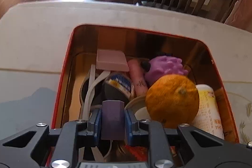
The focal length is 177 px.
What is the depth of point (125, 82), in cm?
20.5
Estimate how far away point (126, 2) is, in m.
1.805
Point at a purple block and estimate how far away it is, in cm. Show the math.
Pixel: (111, 118)
Edge pixels: (112, 140), (113, 100)
Apparent size = √((113 - 112)² + (140 - 100)²) = 40 px
Real size ≈ 3.4 cm
Depth = focal length · real size / apparent size = 177 · 3.4 / 40 = 15.0 cm
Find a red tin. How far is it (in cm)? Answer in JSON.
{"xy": [201, 61], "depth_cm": 22.7}
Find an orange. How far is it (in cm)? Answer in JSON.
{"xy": [172, 99], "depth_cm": 14.1}
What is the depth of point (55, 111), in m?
0.135
